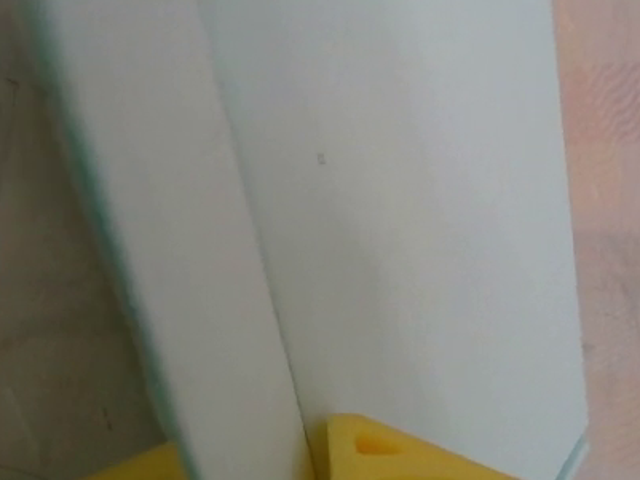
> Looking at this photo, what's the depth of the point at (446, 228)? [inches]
Around 4.8 in.
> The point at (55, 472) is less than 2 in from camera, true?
No.
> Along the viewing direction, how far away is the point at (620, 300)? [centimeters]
Around 35.4 cm.
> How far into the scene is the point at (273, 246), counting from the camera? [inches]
Around 3.4 in.
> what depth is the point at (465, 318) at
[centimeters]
Around 13.0 cm.
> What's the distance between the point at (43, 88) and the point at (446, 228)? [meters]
Around 0.076 m.
